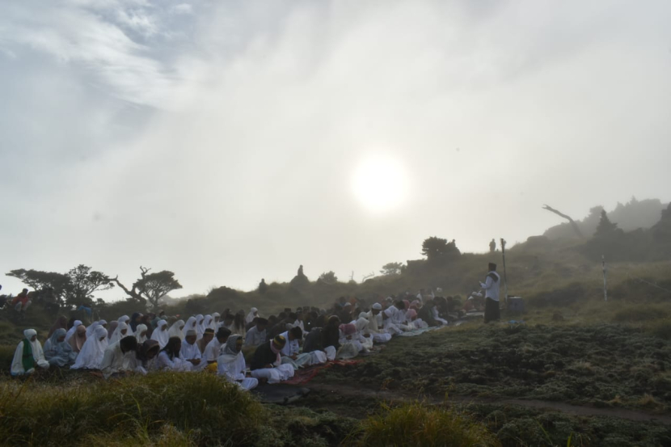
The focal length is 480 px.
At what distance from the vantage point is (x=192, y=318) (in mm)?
14648

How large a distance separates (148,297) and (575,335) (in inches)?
1094

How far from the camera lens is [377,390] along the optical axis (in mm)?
7918

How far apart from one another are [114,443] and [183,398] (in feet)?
3.64

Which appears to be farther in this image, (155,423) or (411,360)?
(411,360)

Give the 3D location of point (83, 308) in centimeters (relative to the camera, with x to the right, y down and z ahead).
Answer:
(-1066, 359, 2030)

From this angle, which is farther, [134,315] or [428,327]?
[428,327]

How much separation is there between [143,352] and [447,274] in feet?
78.9

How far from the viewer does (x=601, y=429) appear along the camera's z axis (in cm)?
519

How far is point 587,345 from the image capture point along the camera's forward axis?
999cm

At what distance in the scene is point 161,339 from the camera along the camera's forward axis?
12.3 meters

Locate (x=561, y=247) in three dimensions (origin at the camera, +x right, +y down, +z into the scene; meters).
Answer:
(15.71, 1.69, 33.34)

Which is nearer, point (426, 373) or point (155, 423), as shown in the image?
point (155, 423)

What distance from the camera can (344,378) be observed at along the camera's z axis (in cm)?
891

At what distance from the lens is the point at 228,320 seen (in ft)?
47.9

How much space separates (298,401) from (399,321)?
947cm

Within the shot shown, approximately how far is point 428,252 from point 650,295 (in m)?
17.5

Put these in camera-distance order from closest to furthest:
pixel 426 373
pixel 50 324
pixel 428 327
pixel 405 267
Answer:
1. pixel 426 373
2. pixel 428 327
3. pixel 50 324
4. pixel 405 267

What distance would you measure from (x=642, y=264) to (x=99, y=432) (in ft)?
81.0

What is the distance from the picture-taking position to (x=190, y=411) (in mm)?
5156

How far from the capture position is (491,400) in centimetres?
675

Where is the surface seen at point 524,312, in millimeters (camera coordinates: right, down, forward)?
(6557, 3089, 16656)

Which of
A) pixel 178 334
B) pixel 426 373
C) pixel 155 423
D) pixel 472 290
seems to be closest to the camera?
pixel 155 423
